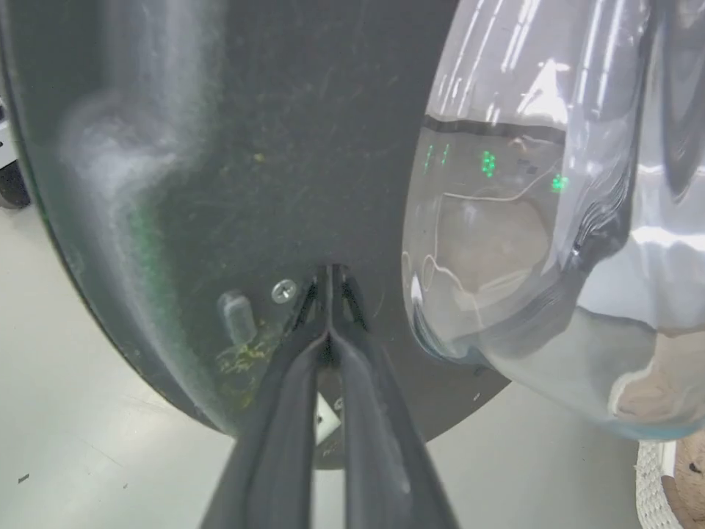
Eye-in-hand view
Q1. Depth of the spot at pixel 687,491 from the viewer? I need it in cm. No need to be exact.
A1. 37 centimetres

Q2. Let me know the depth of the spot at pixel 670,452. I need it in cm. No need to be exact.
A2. 38 centimetres

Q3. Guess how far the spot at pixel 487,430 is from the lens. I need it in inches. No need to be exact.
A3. 22 inches

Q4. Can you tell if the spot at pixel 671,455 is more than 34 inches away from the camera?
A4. no

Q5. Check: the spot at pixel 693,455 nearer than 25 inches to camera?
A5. yes

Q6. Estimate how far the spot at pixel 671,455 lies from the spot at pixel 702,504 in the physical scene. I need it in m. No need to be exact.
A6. 0.05 metres

